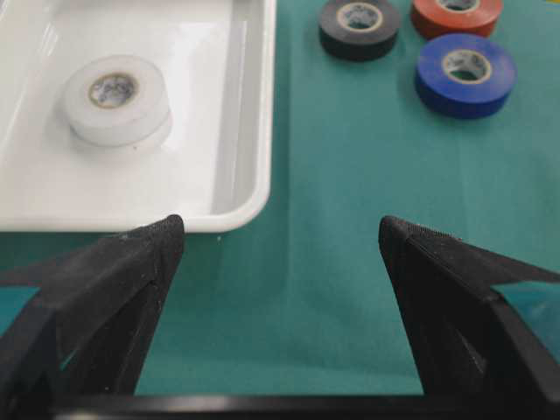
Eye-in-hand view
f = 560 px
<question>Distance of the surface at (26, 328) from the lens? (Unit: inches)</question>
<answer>4</answer>
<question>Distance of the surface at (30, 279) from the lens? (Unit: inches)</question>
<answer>4</answer>
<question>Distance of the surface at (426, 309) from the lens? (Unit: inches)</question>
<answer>5</answer>
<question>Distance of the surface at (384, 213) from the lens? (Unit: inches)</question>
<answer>15</answer>
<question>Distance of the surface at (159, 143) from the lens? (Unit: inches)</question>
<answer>16</answer>
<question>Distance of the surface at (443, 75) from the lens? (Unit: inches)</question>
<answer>17</answer>
